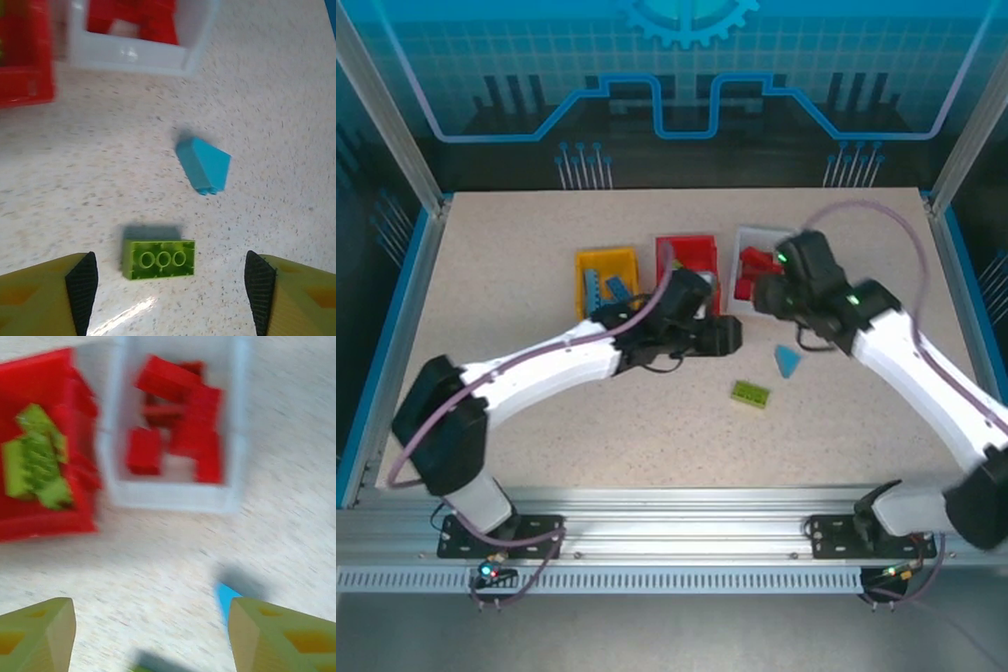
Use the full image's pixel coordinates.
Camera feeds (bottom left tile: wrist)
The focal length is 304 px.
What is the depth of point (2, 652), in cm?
7.1
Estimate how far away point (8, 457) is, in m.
0.333
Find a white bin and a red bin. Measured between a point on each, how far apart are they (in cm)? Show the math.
White bin: pixel (168, 498), depth ≈ 27.8 cm
Red bin: pixel (26, 524), depth ≈ 29.9 cm
Difference in the image plane ≈ 14.2 cm
Depth difference = 29.9 - 27.8 = 2.1 cm
Total distance = sqrt(difference in the image plane^2 + depth difference^2) = sqrt(14.2^2 + 2.1^2) = 14.4 cm
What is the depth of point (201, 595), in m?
0.287
